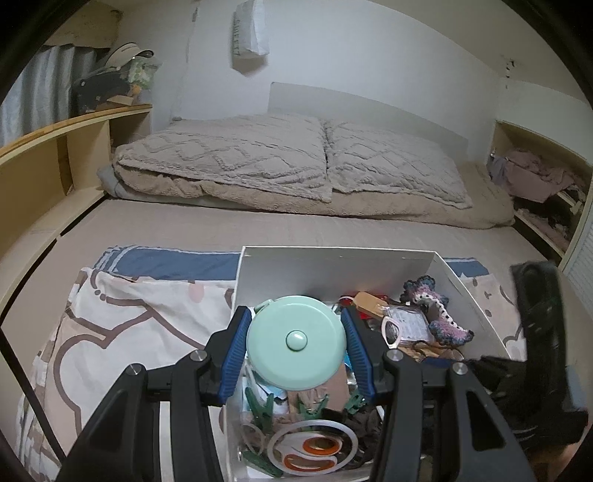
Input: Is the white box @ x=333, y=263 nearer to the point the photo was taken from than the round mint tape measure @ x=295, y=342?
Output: Nope.
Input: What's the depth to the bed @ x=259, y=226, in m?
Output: 0.578 m.
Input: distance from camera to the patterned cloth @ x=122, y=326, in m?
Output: 0.252 m.
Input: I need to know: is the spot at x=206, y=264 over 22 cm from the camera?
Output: Yep.
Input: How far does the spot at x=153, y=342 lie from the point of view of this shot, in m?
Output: 0.255 m.
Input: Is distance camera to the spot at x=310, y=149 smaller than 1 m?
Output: Yep.
